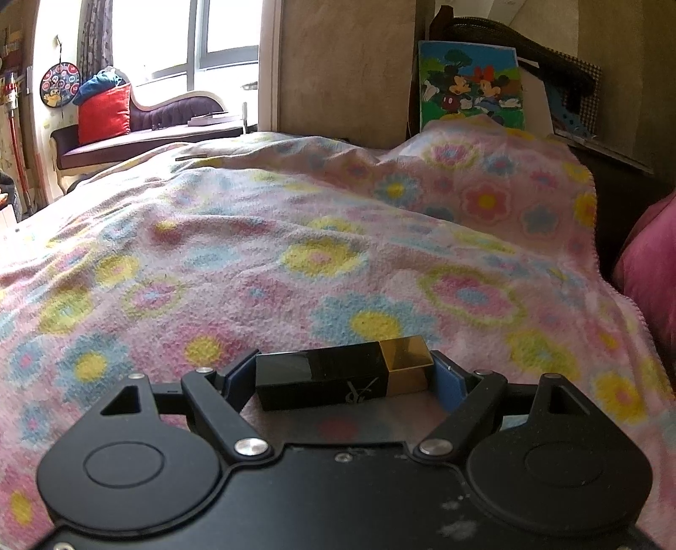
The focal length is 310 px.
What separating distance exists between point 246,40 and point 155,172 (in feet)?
5.065

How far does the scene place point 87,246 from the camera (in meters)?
0.254

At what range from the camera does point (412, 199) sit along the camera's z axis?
1.373ft

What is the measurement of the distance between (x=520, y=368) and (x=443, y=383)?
0.075m

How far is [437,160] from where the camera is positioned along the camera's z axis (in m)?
0.410

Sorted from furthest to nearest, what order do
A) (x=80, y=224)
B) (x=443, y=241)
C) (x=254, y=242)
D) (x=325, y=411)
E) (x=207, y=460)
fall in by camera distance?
(x=80, y=224)
(x=443, y=241)
(x=254, y=242)
(x=325, y=411)
(x=207, y=460)

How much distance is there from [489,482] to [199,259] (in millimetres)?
249

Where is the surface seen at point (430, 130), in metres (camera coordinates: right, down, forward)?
(0.142, -0.251, 0.480)

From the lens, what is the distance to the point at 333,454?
5.5 cm

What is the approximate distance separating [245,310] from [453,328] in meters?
0.126

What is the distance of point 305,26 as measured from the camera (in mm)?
591

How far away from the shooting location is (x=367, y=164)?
454mm

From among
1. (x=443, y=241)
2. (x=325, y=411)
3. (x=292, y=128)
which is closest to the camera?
(x=325, y=411)

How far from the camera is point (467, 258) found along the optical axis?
0.839 ft

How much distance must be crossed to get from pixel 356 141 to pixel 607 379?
714 mm

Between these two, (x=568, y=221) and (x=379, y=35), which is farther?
(x=379, y=35)

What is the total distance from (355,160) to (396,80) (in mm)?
329

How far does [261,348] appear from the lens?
160mm

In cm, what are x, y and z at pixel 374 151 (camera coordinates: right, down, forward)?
(5.9, -27.2, 63.3)

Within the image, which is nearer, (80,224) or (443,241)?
(443,241)

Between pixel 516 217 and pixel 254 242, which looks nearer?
pixel 254 242

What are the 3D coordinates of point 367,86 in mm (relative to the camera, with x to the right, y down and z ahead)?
(50, -450, 641)

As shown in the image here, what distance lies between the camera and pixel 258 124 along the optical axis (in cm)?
75.7
